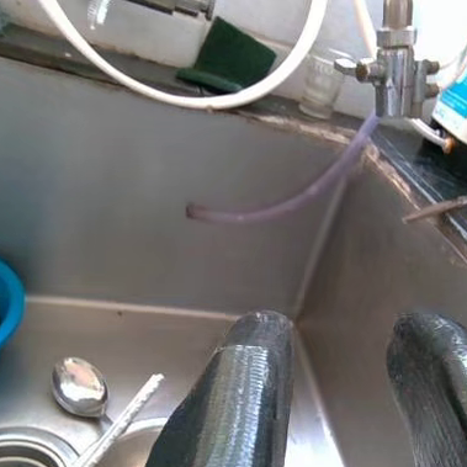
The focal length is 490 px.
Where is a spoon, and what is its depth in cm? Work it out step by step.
Pixel: (78, 387)
Edges: (80, 357), (80, 417)
Size in the image = 417 - 357 = 60 px
True size ≈ 5.2 cm
Distance = focal length · true size / size in the image = 490 · 5.2 / 60 = 42.5 cm
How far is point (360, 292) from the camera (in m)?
0.427
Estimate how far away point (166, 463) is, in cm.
6.1
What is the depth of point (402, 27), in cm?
29.3
